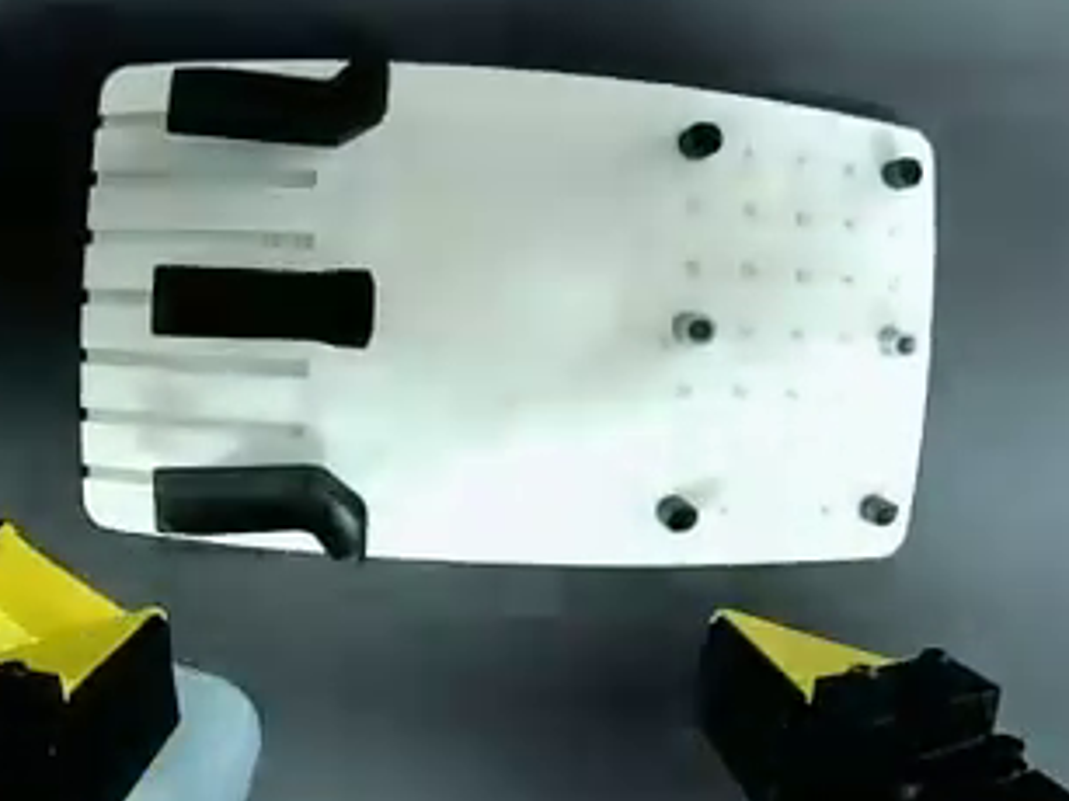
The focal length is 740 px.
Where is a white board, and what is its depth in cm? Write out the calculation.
Position in the image: (531, 395)
Edge pixels: (499, 564), (528, 73)
Size in pixels = √((528 − 499)² + (564 − 73)²) = 492 px
Actual size ≈ 15.9 cm
Depth = focal length × actual size ÷ size in pixels = 740 × 15.9 ÷ 492 = 23.9 cm
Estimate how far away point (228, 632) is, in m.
0.241
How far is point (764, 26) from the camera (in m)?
0.228
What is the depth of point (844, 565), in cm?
24.5
